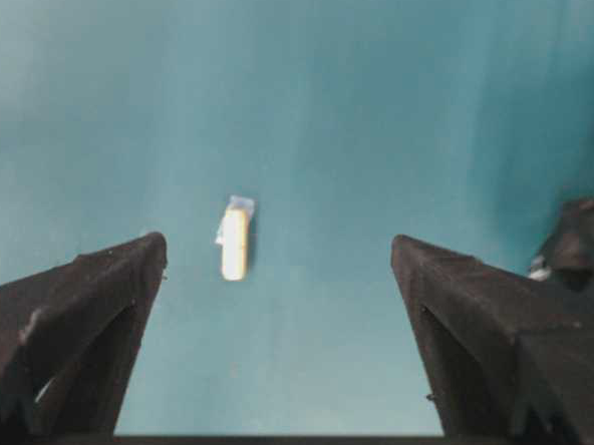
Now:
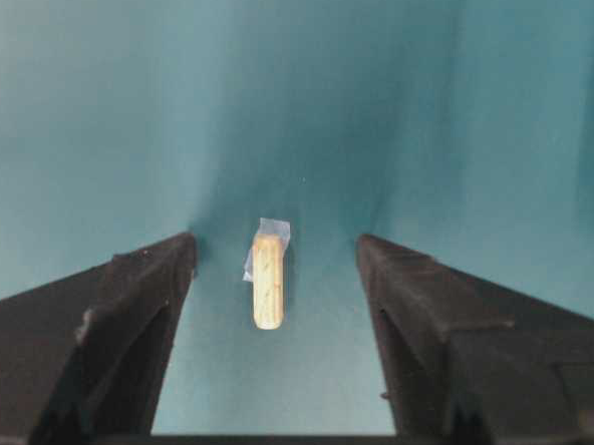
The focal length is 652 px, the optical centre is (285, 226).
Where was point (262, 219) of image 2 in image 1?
[232, 197]
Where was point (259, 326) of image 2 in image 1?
[226, 278]
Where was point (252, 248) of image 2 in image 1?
[223, 218]
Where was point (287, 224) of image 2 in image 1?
[253, 201]
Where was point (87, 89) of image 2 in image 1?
[105, 89]
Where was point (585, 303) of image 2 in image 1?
hidden
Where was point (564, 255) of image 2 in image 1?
[458, 236]
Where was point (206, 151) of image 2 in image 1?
[192, 142]
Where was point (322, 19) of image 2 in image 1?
[286, 48]
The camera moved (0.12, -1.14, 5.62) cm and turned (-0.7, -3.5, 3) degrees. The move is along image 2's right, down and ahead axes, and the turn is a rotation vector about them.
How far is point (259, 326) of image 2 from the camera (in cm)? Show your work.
Match in image 1: (226, 278)
Lens distortion: small
With the camera's turn undone = (226, 278) rotated by (0.7, 3.5, -3) degrees = (269, 272)
Shift in y = 272 - 326 = -54 px
Pixels from centre = 272 - 226 = 46 px
Depth = (focal length · move down - pixels from centre · move ahead) / shift = (652 · (-1.14) - 46 · 5.62) / (-54) = (-743.28 - 258.52) / (-54) = -1001.8 / (-54) = 18.6 cm
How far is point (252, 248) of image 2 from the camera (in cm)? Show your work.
Match in image 1: (223, 218)
Lens distortion: small
With the camera's turn undone = (223, 218) rotated by (0.7, 3.5, -3) degrees = (262, 212)
Shift in y = 212 - 248 = -36 px
Pixels from centre = 212 - 226 = -14 px
Depth = (focal length · move down - pixels from centre · move ahead) / shift = (652 · (-1.14) - (-14) · 5.62) / (-36) = (-743.28 - (-78.68)) / (-36) = -664.6 / (-36) = 18.5 cm
